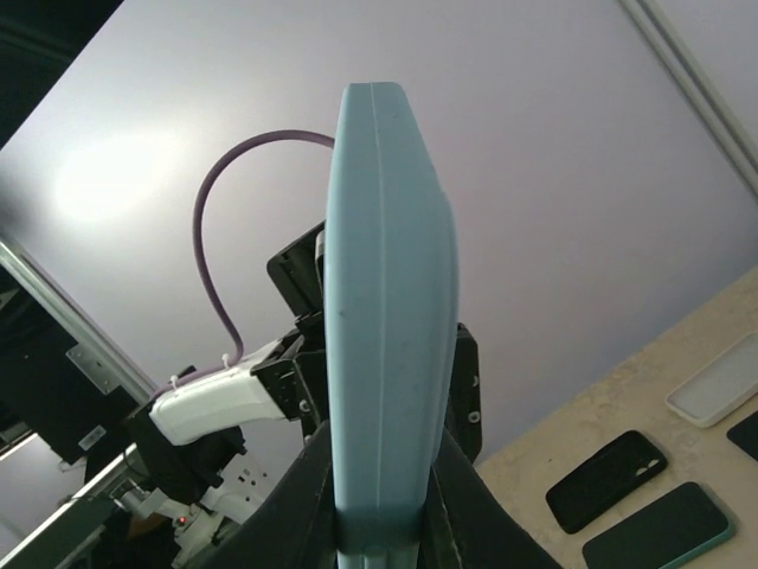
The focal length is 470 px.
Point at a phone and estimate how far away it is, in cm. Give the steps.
Location: (630, 459)
Edge pixels: (554, 515), (652, 444)
Span in the image = √((652 − 554)² + (515 − 444)²) = 121 px
True span ≈ 15.0 cm
Depth = focal length × true span / span in the image = 470 × 15.0 / 121 = 58.3 cm
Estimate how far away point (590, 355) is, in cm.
79.6
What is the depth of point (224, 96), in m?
0.729
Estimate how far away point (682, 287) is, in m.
0.764
